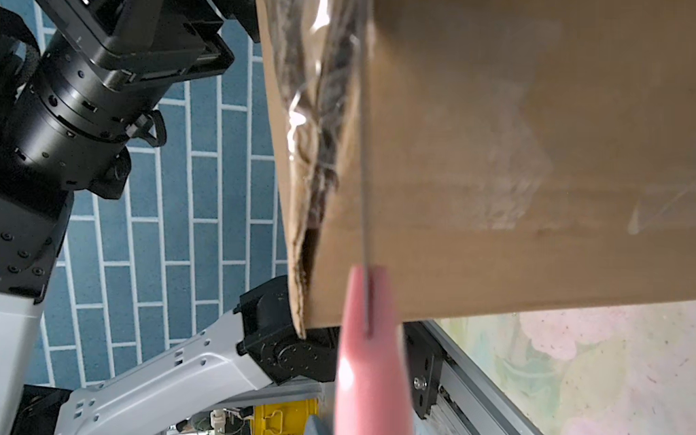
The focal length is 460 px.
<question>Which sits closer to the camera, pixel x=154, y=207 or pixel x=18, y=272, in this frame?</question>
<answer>Pixel x=18, y=272.</answer>
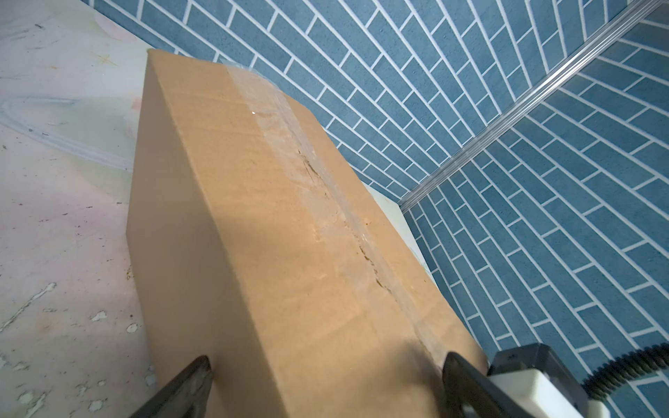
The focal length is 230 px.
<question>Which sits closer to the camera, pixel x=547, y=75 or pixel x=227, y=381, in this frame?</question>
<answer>Pixel x=227, y=381.</answer>
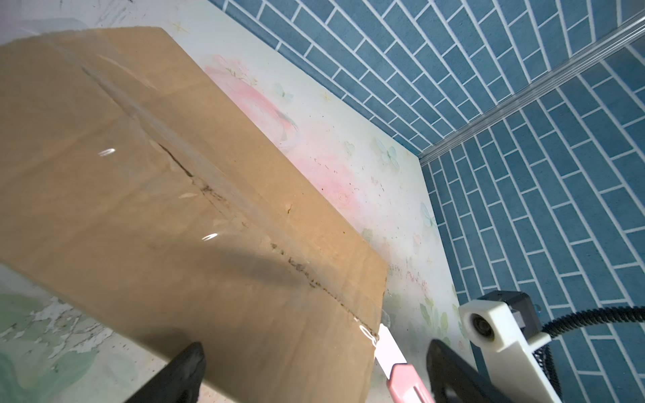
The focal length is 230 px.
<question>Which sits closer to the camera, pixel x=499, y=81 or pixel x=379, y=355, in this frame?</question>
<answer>Pixel x=379, y=355.</answer>
